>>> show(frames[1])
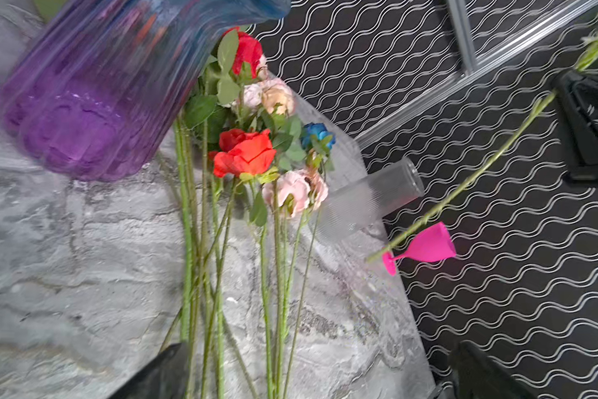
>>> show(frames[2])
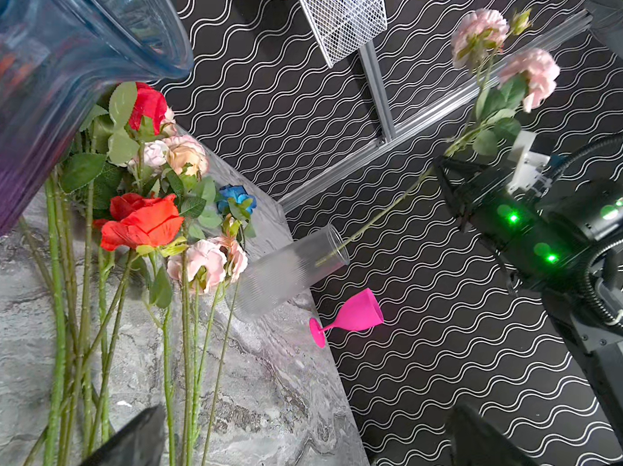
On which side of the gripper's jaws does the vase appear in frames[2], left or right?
left
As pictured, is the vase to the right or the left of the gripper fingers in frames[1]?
left
